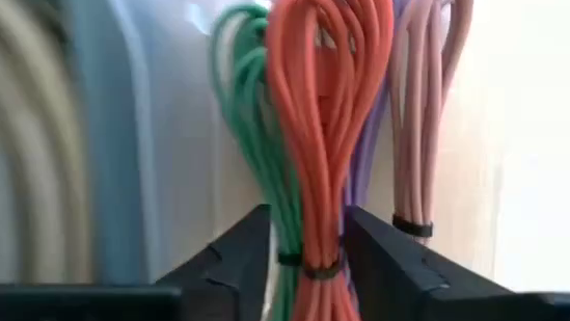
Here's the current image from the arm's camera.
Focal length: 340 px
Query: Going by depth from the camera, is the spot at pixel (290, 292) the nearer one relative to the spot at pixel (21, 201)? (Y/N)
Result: Y
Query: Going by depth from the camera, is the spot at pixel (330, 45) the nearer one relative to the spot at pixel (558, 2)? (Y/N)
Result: Y
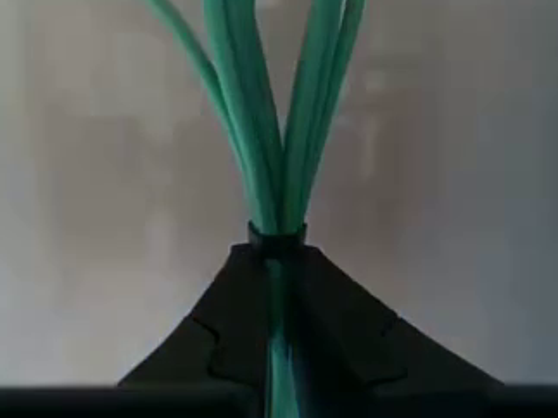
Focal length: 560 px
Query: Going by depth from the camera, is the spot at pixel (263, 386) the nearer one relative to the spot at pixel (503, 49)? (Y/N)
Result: Y
